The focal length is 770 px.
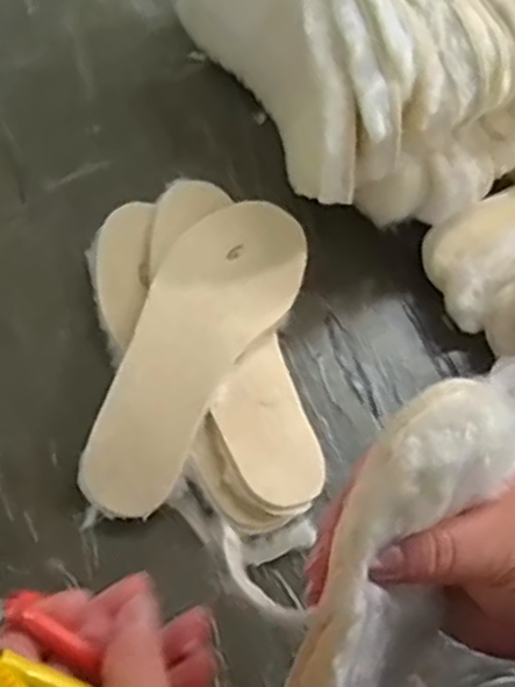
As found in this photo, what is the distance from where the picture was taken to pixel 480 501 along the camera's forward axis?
0.295m

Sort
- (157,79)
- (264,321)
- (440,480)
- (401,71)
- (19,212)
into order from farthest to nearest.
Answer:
(157,79) > (19,212) > (264,321) > (401,71) > (440,480)

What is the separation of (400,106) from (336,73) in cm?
5.0

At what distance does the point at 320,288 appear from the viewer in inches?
24.87

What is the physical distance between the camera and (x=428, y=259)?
61.4cm

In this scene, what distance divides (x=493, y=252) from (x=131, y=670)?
1.395ft

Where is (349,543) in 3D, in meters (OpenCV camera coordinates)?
(0.031, 0.068, 0.267)

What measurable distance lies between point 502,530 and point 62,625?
0.554 ft

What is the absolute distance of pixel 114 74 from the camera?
708 mm

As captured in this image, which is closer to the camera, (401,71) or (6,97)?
(401,71)

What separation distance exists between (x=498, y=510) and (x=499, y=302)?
12.03 inches

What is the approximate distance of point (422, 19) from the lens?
52.1 cm

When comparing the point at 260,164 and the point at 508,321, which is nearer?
the point at 508,321

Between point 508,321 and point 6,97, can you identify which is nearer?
point 508,321

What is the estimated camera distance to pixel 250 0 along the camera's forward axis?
0.584m

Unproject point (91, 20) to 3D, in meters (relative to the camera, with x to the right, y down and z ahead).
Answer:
(-0.159, -0.309, 0.731)

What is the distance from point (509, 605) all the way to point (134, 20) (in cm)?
63.4

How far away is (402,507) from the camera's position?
26.2 centimetres

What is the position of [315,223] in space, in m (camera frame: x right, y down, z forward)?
(0.047, -0.098, 0.641)

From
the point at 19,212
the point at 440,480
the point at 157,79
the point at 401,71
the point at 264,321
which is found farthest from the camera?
the point at 157,79

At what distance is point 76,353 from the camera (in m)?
0.588

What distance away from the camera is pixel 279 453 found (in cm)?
52.9

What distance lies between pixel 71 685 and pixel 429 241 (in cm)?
44.6
